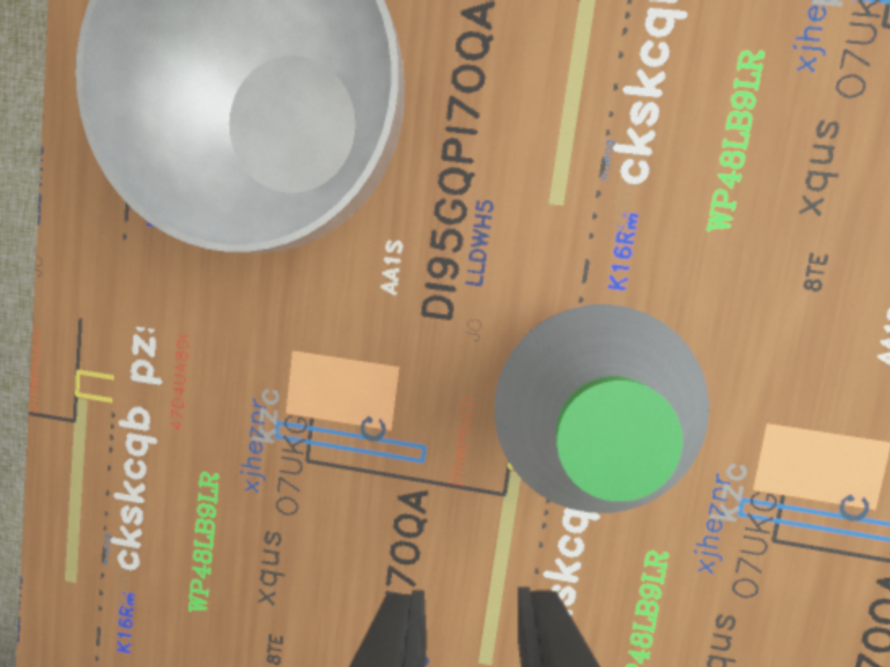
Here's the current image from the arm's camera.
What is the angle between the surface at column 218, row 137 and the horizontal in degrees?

around 37°

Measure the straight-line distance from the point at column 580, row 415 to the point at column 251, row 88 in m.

around 0.27 m

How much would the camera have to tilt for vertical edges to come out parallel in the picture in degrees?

around 81°

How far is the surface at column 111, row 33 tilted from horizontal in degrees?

around 84°

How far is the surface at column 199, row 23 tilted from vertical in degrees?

around 36°

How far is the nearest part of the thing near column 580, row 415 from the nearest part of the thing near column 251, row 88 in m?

around 0.09 m

